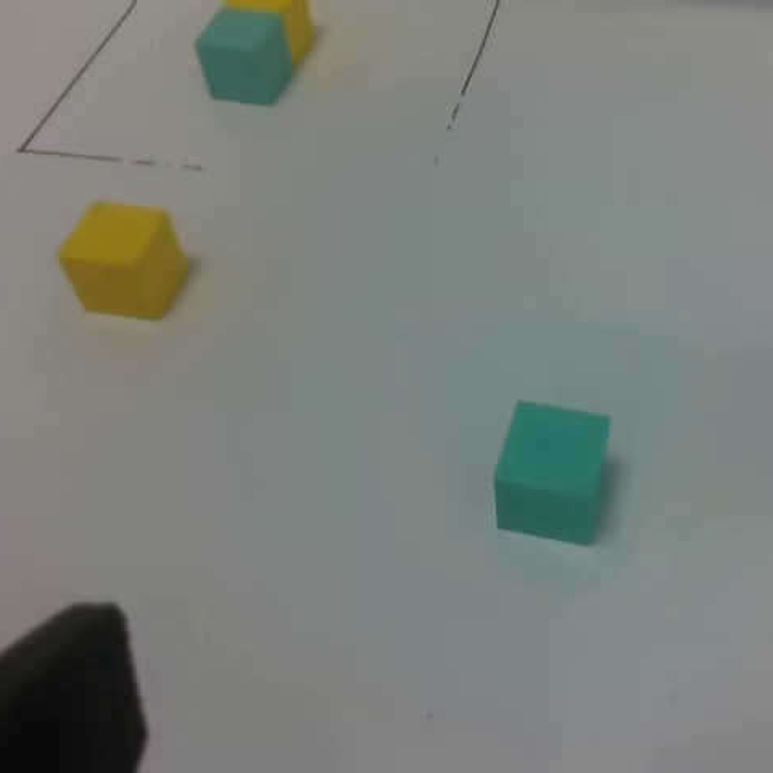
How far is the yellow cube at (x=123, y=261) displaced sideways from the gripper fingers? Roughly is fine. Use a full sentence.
The left/right displacement of the yellow cube at (x=123, y=261) relative to the tool tip is 7in left.

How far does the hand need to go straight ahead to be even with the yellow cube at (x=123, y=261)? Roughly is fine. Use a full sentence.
The forward offset of the yellow cube at (x=123, y=261) from the gripper's fingertips along the approach axis is 15in.

